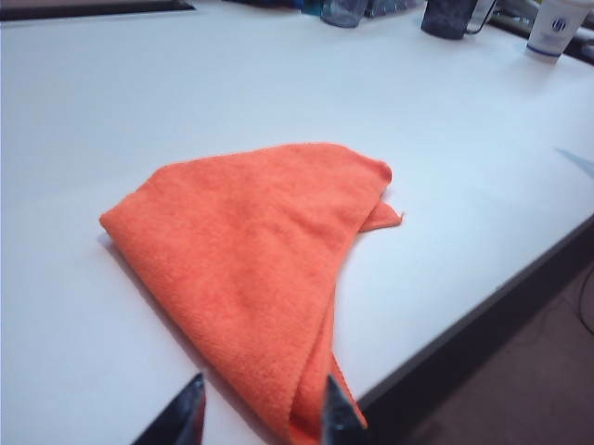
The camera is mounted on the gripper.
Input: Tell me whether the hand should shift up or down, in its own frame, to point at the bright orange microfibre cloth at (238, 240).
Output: down
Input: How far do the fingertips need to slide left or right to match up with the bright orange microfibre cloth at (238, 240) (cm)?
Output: left by 3.3
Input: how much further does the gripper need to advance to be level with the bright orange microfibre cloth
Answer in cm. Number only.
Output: 15.4
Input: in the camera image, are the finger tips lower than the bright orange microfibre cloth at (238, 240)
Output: yes
